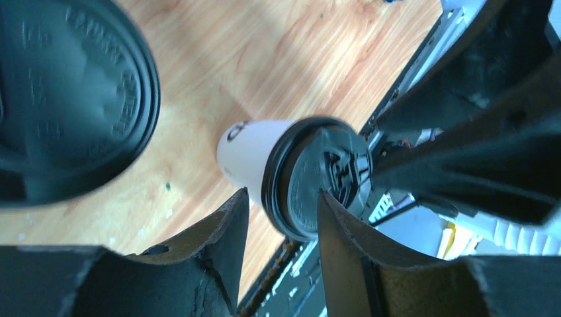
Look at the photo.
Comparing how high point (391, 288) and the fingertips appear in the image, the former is lower.
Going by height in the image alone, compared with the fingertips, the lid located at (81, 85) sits higher.
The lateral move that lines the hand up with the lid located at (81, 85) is 3 in to the left.
